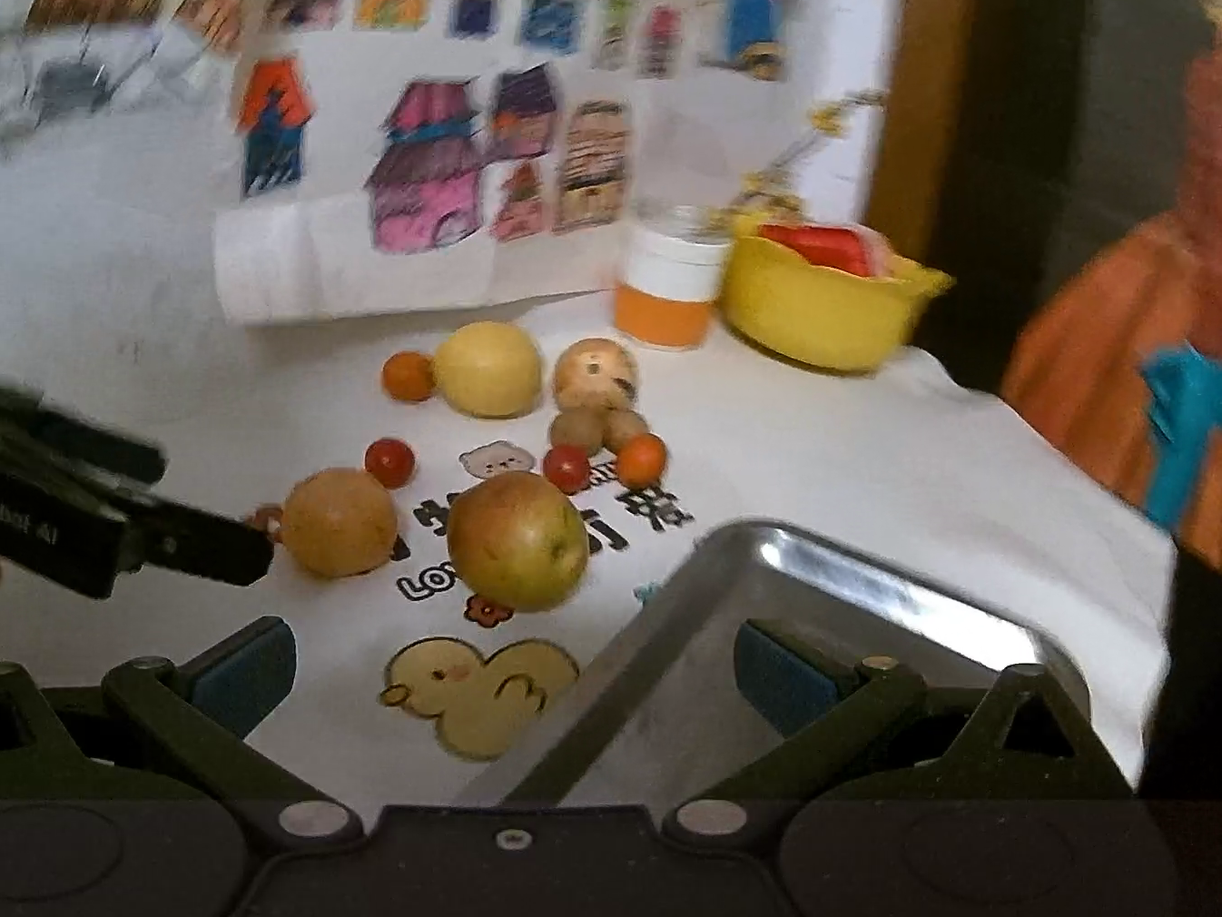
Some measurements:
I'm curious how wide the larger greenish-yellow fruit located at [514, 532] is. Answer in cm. 5.3 centimeters
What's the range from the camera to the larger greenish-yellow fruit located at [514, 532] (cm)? 25.0 centimeters
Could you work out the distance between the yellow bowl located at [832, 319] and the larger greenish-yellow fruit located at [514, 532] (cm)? 37.1 centimeters
